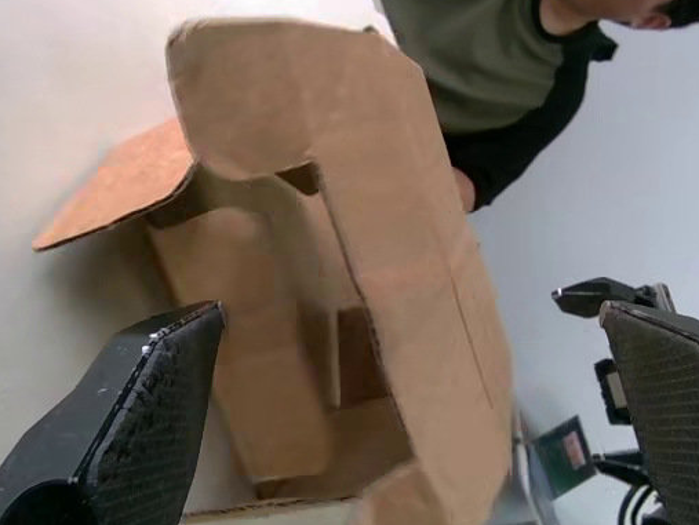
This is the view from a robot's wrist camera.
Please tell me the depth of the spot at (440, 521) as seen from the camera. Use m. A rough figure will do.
0.10m.
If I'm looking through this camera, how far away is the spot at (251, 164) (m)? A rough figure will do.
It's about 0.09m away.
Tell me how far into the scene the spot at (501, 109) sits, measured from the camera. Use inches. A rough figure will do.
The spot at (501, 109) sits about 35in away.
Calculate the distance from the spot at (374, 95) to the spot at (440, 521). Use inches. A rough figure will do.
That's roughly 3in.
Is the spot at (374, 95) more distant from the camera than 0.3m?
No.
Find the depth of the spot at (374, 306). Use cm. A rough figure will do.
About 10cm.
